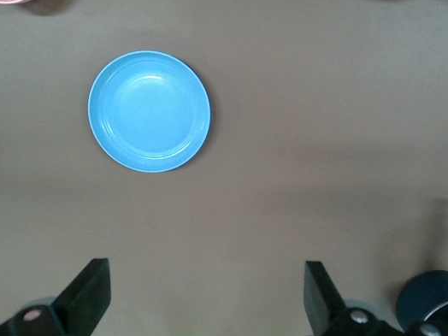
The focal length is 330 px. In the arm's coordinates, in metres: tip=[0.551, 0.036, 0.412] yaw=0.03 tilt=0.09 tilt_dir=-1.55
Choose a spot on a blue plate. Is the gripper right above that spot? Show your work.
Blue plate: at (149, 111)
Where the gripper would land: (223, 135)
Gap right in the image ≈ -0.123 m
Gap up in the image ≈ 0.042 m
Image right, in the arm's axes = (cos(yaw), sin(yaw)) = (cos(0.03), sin(0.03)) = (1.000, 0.030)
Image up, in the arm's axes = (-sin(yaw), cos(yaw)) = (-0.030, 1.000)
Move = gap right × image right + gap up × image up = -0.123 × (1.000, 0.030) + 0.042 × (-0.030, 1.000) = (-0.124, 0.038) m
Goal = tip + move = (0.551, 0.036) + (-0.124, 0.038) = (0.427, 0.074) m
Length of the move = √((-0.124)² + 0.038²) = 0.130 m
Lined up (within 0.02 m)? 0.130 ≥ 0.02, so no
